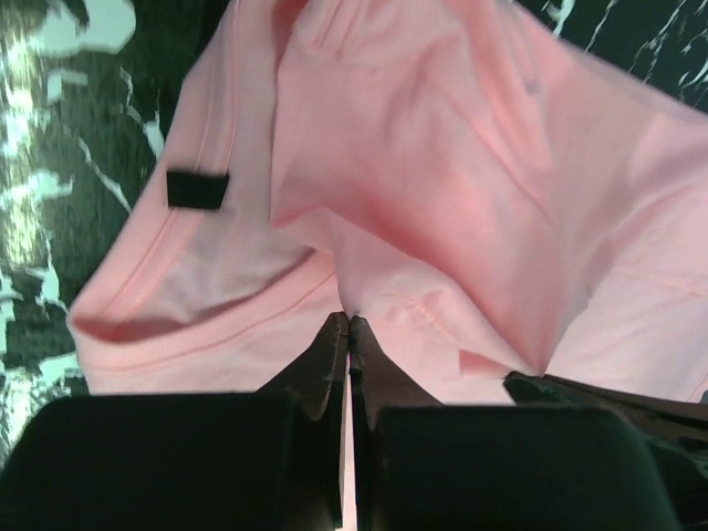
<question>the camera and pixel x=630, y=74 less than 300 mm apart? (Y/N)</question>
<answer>Y</answer>
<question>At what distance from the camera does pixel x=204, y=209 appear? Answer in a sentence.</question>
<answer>The range from the camera to pixel x=204, y=209 is 164 mm.</answer>
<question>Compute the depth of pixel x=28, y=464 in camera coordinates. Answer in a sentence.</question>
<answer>Pixel x=28, y=464 is at a depth of 32 mm.</answer>
